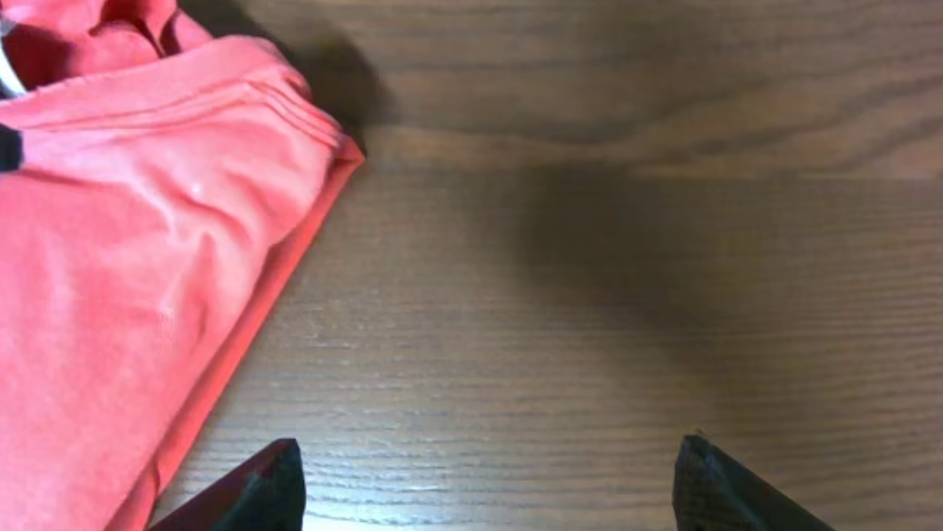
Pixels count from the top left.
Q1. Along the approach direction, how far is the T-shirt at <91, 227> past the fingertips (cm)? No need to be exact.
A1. About 13 centimetres

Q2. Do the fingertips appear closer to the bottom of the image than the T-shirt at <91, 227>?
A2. Yes

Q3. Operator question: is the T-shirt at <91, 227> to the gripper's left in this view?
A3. Yes

